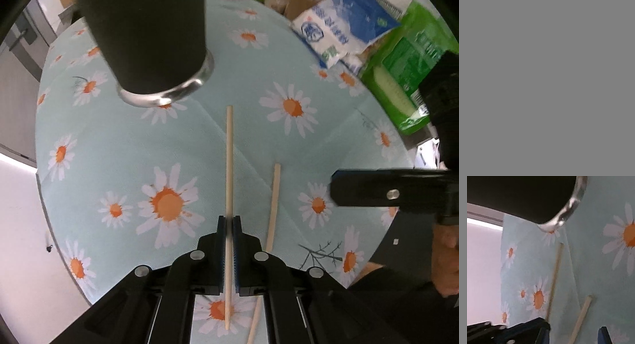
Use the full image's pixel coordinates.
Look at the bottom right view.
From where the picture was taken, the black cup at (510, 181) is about 18 centimetres away.
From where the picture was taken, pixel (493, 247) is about 170 centimetres away.
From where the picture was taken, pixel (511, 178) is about 18 centimetres away.
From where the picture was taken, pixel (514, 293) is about 32 centimetres away.
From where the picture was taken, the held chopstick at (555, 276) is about 22 centimetres away.
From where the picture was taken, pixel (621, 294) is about 14 centimetres away.
